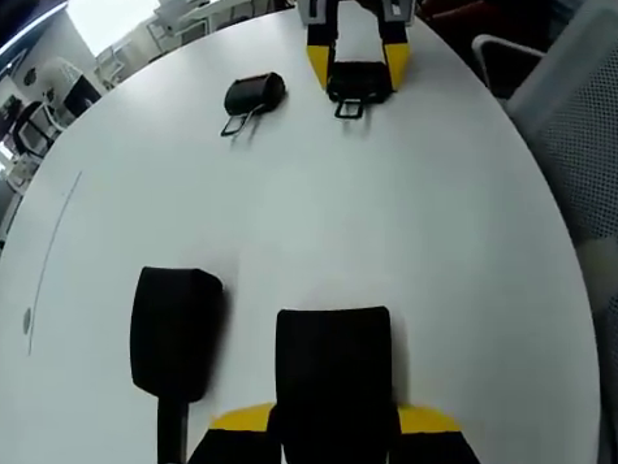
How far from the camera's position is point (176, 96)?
1.060 ft

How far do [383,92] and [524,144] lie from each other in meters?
0.13

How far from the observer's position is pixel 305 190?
0.596 ft

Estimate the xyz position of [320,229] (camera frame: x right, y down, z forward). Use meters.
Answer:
(0.007, -0.002, 0.164)

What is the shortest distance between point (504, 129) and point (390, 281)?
17.0 centimetres

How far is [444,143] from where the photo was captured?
17.9 centimetres

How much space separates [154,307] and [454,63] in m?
0.35

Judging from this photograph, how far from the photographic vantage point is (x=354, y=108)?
0.703ft

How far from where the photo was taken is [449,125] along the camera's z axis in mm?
188

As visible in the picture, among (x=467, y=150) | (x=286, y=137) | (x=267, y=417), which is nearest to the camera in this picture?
(x=267, y=417)

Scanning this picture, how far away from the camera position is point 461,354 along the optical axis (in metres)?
0.11

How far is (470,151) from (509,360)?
0.474ft

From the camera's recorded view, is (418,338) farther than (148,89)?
No

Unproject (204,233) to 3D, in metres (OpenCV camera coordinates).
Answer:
(-0.073, -0.001, 0.184)

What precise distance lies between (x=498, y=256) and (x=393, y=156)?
0.10m

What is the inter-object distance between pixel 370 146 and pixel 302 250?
92 millimetres

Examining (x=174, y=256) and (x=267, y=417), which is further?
(x=174, y=256)

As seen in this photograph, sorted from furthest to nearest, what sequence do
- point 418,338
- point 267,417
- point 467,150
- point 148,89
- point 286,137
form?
point 148,89 → point 286,137 → point 467,150 → point 418,338 → point 267,417

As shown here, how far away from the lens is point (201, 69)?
35.7 centimetres

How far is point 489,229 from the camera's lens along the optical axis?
0.14 metres

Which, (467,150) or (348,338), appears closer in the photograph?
(348,338)

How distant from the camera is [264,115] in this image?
0.779 feet

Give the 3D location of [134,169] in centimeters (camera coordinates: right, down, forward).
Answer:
(-19.1, -7.5, 25.6)
